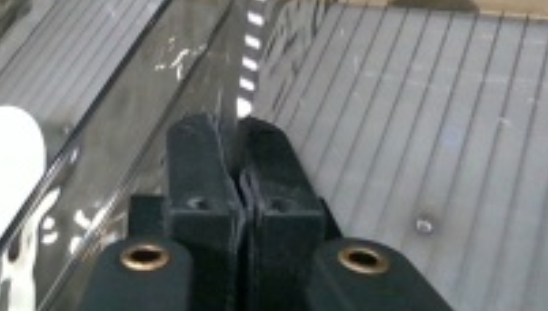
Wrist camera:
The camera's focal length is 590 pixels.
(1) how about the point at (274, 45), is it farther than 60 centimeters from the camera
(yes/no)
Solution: no
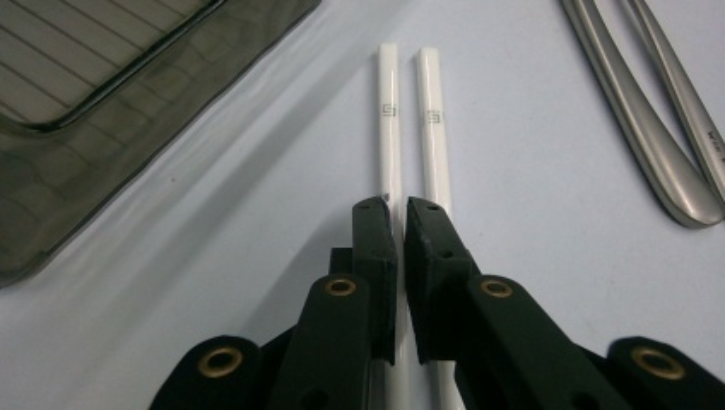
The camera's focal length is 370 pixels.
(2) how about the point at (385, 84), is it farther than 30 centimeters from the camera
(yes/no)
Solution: no
